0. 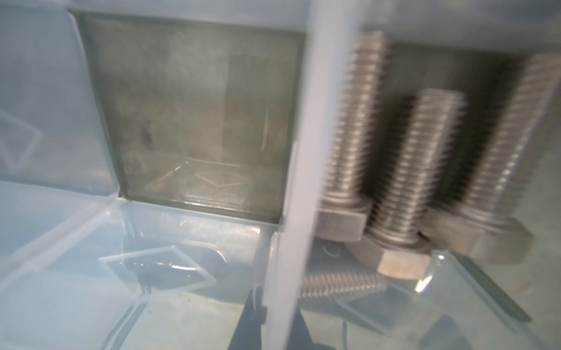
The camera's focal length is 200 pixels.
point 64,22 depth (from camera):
6.2 centimeters
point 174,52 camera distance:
6.2 centimeters
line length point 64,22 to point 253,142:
6.8 centimeters
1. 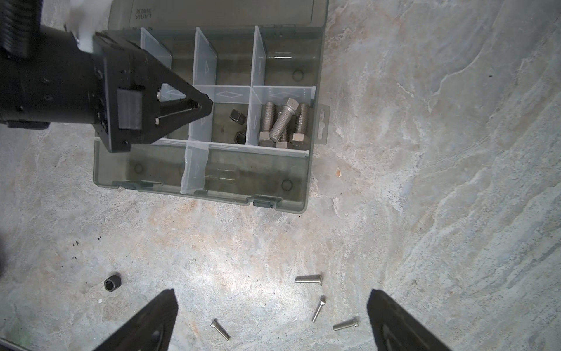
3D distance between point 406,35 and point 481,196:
20.6 centimeters
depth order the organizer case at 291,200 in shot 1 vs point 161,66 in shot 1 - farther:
the organizer case at 291,200 in shot 1
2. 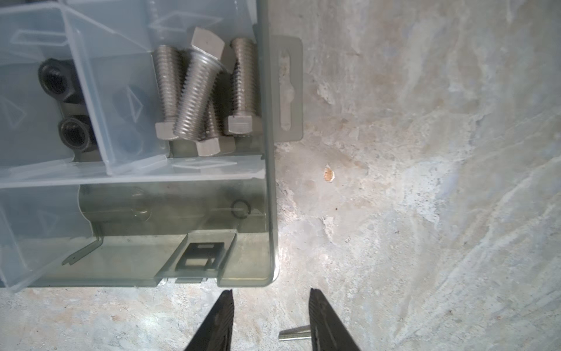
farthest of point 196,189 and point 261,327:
point 261,327
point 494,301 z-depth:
16.9 centimeters
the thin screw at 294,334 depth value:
18.8 centimeters
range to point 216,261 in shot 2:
12.7 centimeters
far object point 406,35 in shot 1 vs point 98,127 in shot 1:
point 406,35 in shot 1
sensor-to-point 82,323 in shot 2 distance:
19.9 centimeters
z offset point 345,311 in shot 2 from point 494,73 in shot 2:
5.7 centimeters
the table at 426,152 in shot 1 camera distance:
24.7 centimeters
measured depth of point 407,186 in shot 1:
25.2 centimeters
